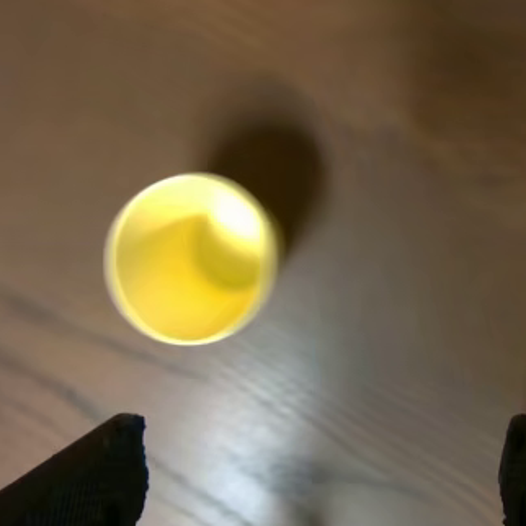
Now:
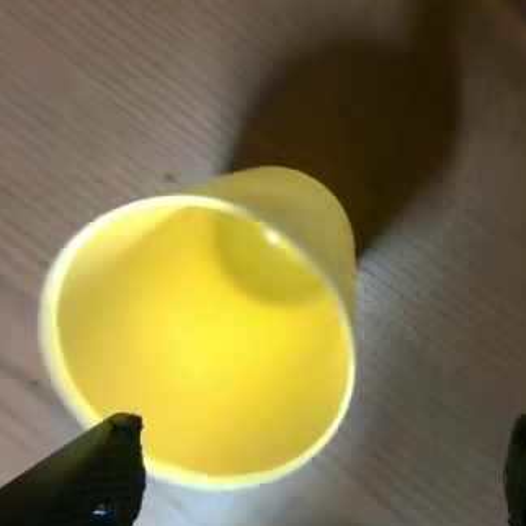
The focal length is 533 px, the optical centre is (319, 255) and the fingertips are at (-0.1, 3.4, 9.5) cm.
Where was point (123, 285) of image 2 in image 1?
[148, 262]
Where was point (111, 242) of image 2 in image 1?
[139, 223]
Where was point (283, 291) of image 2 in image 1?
[239, 279]
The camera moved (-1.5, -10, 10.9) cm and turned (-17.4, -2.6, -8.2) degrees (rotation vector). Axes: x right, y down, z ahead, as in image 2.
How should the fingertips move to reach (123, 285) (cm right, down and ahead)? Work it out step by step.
Same point in image 1: (148, 262)
Lens distortion: small
Without the rotation = (148, 262) rotated by (17.4, 2.6, 8.2) degrees = (179, 73)
Disparity in y = 73 − 285 = -212 px
Pixels from centre = 73 − 255 = -182 px
Depth = (focal length × move down − pixels from centre × move ahead) / disparity = (533 × (-10) − (-182) × 10.9) / (-212) = (-5330 − (-1983.8)) / (-212) = -3346.2 / (-212) = 15.8 cm
Right of the camera = (x − centre x) × depth / focal length = (123 − 319) × 15.8 / 533 = -5.8 cm
Down from the camera = (y − centre y) × depth / focal length = (285 − 255) × 15.8 / 533 = 0.9 cm
From the fingertips = (right, down, depth) − fingertips = (-5.8, 0.9, 15.8) − (-0.1, 3.4, 9.5) = (-5.7, -2.5, 6.3) cm
Is that point where the fingertips would close? no
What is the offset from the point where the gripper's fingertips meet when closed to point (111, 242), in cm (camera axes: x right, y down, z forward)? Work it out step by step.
Same point in image 1: (139, 223)
Lens distortion: small
Without the rotation = (139, 223) rotated by (17.4, 2.6, 8.2) degrees = (172, 28)
Disparity in y = 28 − 242 = -214 px
Pixels from centre = 28 − 255 = -227 px
Depth = (focal length × move down − pixels from centre × move ahead) / disparity = (533 × (-10) − (-227) × 10.9) / (-214) = (-5330 − (-2474.3)) / (-214) = -2855.7 / (-214) = 13.3 cm
Right of the camera = (x − centre x) × depth / focal length = (111 − 319) × 13.3 / 533 = -5.2 cm
Down from the camera = (y − centre y) × depth / focal length = (242 − 255) × 13.3 / 533 = -0.3 cm
From the fingertips = (right, down, depth) − fingertips = (-5.2, -0.3, 13.3) − (-0.1, 3.4, 9.5) = (-5.1, -3.7, 3.8) cm
Is that point where the fingertips would close? no
